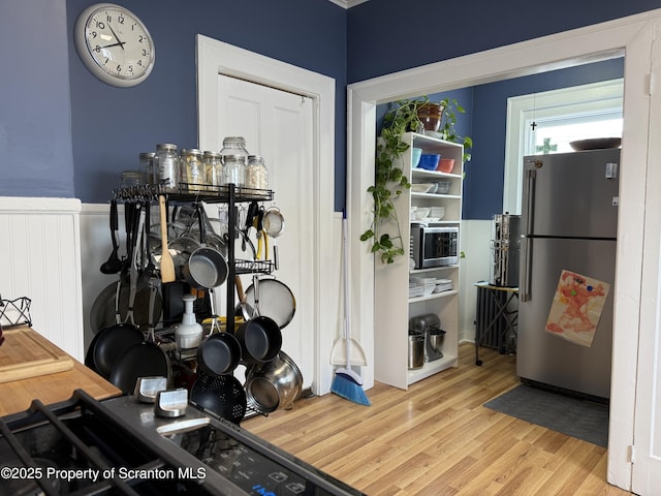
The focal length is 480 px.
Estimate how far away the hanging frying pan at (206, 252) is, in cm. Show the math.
Edges: (200, 204), (193, 287)
True size ~ 30.7 cm
Size in pixels = sqrt((200 - 193)**2 + (287 - 204)**2) = 83 px
Distance = focal length * true size / size in pixels = 480 * 30.7 / 83 = 177.5 cm
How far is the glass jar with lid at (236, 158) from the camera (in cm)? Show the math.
Edges: (236, 136), (236, 187)
True size ~ 20.6 cm
Size in pixels = 187 - 136 = 51 px
Distance = focal length * true size / size in pixels = 480 * 20.6 / 51 = 193.9 cm
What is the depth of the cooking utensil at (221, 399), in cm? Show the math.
Edges: (192, 384), (247, 408)
True size ~ 21.6 cm
Size in pixels = sqrt((247 - 192)**2 + (408 - 384)**2) = 60 px
Distance = focal length * true size / size in pixels = 480 * 21.6 / 60 = 172.8 cm
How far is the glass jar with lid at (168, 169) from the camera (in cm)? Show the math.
Edges: (167, 143), (166, 189)
True size ~ 17.4 cm
Size in pixels = sqrt((167 - 166)**2 + (189 - 143)**2) = 46 px
Distance = focal length * true size / size in pixels = 480 * 17.4 / 46 = 181.6 cm
